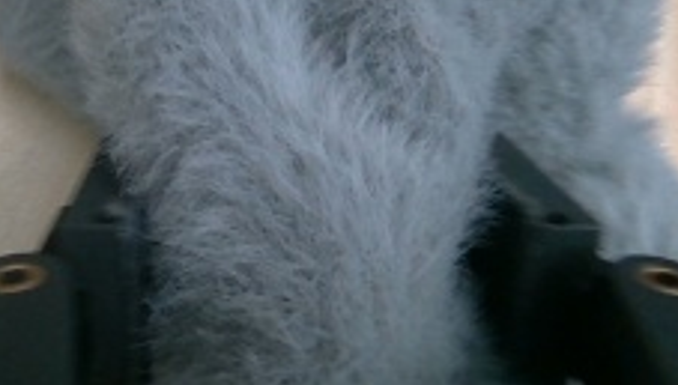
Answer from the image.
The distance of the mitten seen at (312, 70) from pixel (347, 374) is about 3.7 cm.
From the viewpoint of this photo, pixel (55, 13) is 9.3 cm away.
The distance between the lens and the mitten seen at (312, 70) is 8.2 cm.
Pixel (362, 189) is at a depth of 8.0 cm.
